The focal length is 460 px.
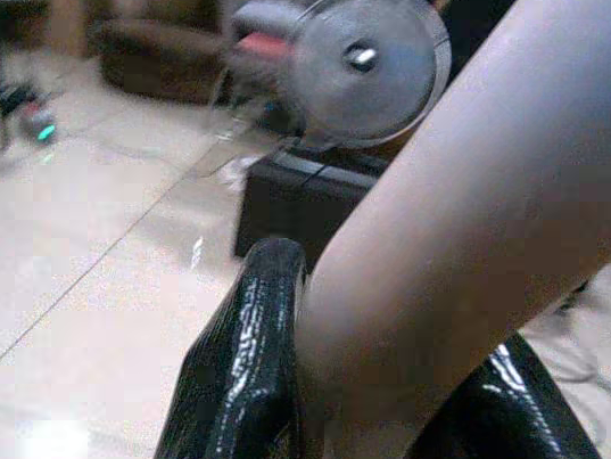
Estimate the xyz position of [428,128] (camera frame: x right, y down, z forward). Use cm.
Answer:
(1.7, -1.4, 6.4)

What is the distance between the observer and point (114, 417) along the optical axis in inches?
32.84

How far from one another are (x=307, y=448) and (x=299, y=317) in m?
0.020

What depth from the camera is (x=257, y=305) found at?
2.56 inches

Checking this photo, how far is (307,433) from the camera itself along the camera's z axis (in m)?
0.067

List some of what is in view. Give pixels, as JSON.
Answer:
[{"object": "dustpan handle", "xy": [489, 207]}]

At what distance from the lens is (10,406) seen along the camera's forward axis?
2.683ft

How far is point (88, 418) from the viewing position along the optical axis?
2.704 ft

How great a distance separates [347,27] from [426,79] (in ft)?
0.766

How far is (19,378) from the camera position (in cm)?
85.8

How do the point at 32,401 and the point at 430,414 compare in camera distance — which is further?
the point at 32,401

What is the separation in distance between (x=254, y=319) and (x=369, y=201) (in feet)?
0.073

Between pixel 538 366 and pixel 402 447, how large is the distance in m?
0.022

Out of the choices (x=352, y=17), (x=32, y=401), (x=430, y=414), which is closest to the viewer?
(x=430, y=414)

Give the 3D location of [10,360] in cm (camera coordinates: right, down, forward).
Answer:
(-55.9, 24.8, 88.2)

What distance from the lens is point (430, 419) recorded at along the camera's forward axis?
0.204 feet

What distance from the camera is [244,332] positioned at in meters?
0.061

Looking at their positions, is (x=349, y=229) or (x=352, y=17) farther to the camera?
(x=352, y=17)
